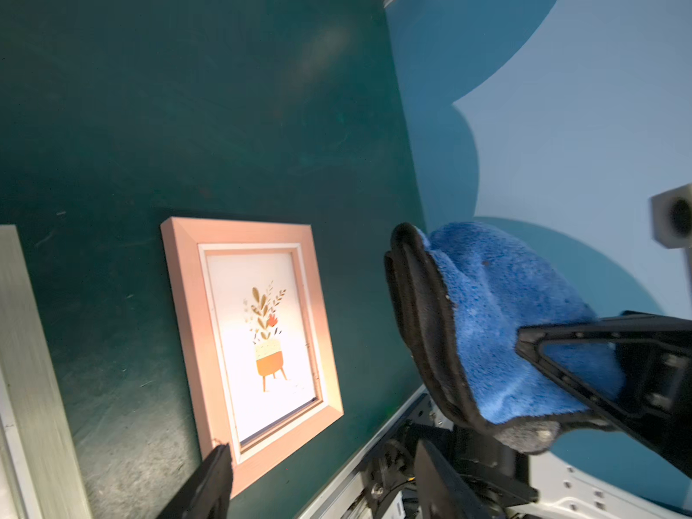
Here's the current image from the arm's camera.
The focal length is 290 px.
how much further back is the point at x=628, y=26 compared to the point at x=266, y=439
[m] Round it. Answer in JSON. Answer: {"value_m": 0.20}
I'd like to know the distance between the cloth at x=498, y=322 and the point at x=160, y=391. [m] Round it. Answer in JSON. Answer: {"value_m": 0.22}
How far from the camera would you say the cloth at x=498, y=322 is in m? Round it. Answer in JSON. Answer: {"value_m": 0.18}
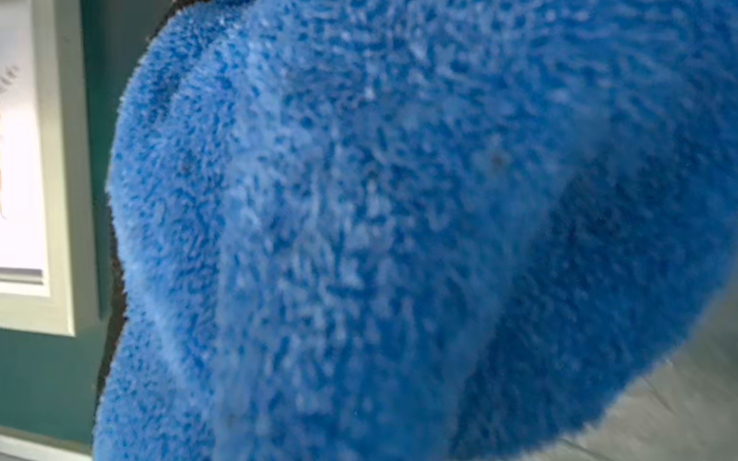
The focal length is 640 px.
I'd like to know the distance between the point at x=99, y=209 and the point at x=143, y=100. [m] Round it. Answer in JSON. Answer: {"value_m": 0.23}
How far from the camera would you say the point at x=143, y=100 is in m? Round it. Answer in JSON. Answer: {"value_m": 0.12}
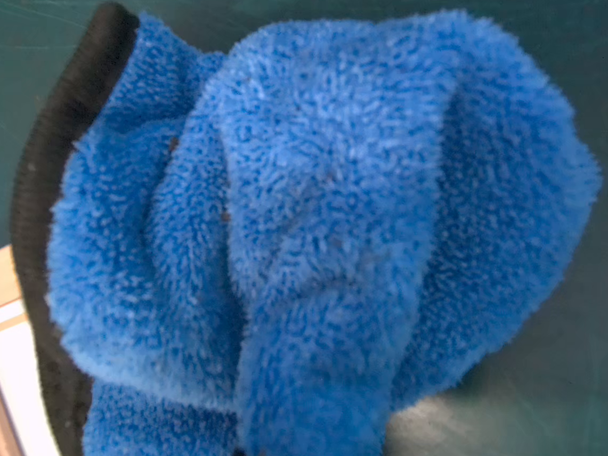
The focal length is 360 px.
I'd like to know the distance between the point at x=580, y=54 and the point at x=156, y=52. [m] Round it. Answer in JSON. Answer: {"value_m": 0.11}
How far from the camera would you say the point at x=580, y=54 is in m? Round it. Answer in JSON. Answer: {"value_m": 0.10}
